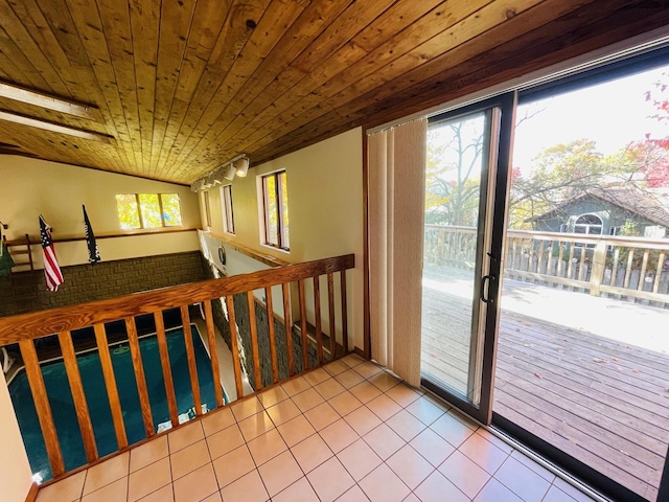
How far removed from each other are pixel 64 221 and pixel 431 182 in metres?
8.76

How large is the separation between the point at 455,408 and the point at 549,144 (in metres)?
2.16

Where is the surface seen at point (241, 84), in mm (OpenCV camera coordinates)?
(-582, -1048, 1729)

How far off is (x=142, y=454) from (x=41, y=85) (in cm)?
276

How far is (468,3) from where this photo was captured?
100cm

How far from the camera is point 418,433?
1719mm

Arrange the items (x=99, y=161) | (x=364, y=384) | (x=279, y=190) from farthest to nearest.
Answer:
(x=99, y=161), (x=279, y=190), (x=364, y=384)

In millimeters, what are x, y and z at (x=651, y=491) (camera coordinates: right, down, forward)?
(1583, 1197, 1372)

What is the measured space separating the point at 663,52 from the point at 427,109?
0.94m

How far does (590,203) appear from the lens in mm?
2531

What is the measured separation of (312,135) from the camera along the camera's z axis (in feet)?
8.77

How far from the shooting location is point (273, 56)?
4.64 ft

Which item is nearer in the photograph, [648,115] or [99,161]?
[648,115]

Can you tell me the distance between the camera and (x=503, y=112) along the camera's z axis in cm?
143

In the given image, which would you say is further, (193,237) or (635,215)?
(193,237)

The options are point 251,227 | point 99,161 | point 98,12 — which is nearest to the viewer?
point 98,12

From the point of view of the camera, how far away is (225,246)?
6.05m

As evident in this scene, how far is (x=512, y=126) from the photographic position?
4.59 ft

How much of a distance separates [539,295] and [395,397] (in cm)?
287

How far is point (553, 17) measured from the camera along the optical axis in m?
1.03

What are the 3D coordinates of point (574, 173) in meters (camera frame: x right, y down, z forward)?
(2.11, -0.69, 2.42)

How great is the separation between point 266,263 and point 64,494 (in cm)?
289

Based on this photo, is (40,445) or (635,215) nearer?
(635,215)
